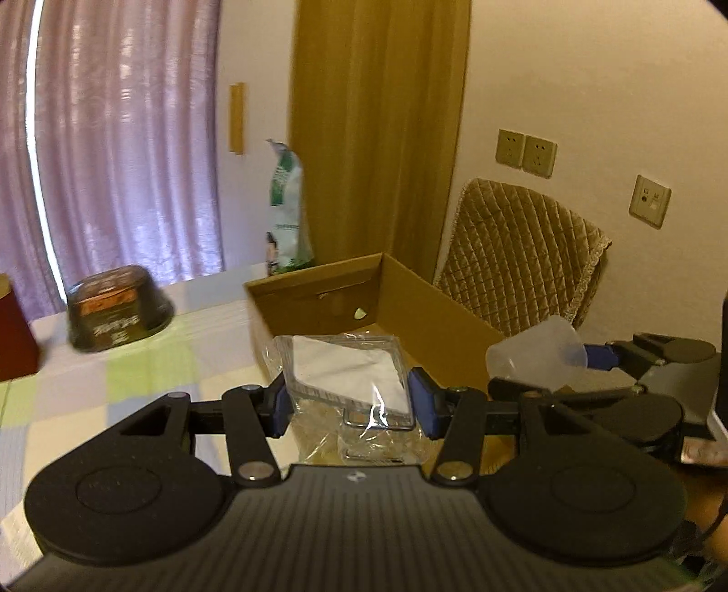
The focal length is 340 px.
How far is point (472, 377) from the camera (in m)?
0.39
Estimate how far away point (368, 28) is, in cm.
57.2
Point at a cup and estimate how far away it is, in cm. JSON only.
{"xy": [547, 354], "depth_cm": 20.8}
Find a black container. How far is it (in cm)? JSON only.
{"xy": [117, 307], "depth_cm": 43.4}
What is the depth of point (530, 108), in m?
0.66
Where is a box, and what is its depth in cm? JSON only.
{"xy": [441, 336], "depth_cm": 42.7}
